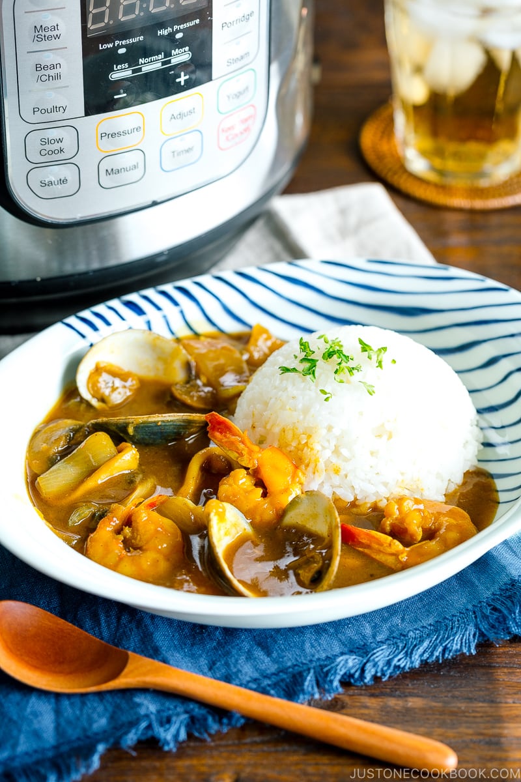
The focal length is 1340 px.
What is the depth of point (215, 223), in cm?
67.5
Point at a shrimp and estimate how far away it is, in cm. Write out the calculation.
Pixel: (411, 532)
Edge pixels: (344, 542), (470, 521)
Span in the image = sqrt((470 - 344)**2 + (542 - 521)**2) = 128 px
True span ~ 5.3 cm
Depth = focal length * true span / span in the image = 1340 * 5.3 / 128 = 55.5 cm
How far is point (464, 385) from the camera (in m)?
0.64
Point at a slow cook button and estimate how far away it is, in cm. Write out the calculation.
Pixel: (51, 144)
Edge pixels: (25, 149), (77, 138)
Span in the image = sqrt((77 - 25)**2 + (149 - 138)**2) = 53 px
True span ~ 2.4 cm
Depth = focal length * true span / span in the image = 1340 * 2.4 / 53 = 60.7 cm
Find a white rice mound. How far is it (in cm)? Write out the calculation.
Pixel: (363, 421)
Edge pixels: (241, 395), (480, 440)
Span in the image = sqrt((480 - 241)**2 + (440 - 395)**2) = 243 px
True span ~ 10.8 cm
Depth = focal length * true span / span in the image = 1340 * 10.8 / 243 = 59.6 cm
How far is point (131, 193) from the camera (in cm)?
62.9
